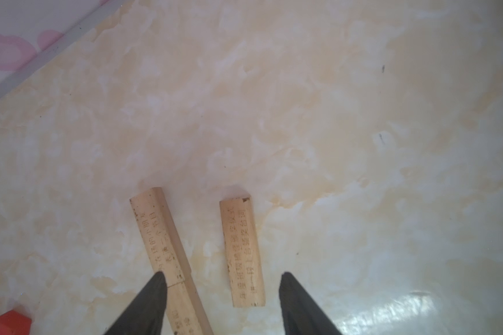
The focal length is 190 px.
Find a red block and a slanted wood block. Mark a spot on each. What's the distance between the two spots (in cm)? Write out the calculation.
Red block: pixel (12, 325), depth ~ 19.0 cm
Slanted wood block: pixel (185, 311), depth ~ 15.1 cm
Offset in the image plane ~ 18.2 cm
Depth offset = 19.0 - 15.1 = 3.9 cm
Straight-line distance = sqrt(offset in the image plane**2 + depth offset**2) = sqrt(18.2**2 + 3.9**2) = 18.6 cm
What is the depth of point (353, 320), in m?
0.14
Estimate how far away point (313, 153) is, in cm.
15.0
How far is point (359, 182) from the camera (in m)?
0.14
